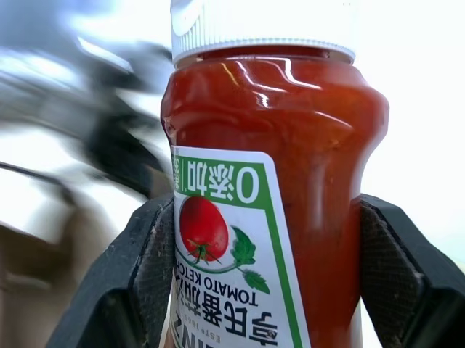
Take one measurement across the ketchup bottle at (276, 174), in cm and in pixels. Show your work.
Real size ≈ 5.0 cm
Edges: (174, 174), (361, 174)
Size in pixels = 361 - 174 = 187 px
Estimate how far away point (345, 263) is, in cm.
7.4
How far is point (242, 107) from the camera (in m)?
0.063
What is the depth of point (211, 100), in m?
0.066
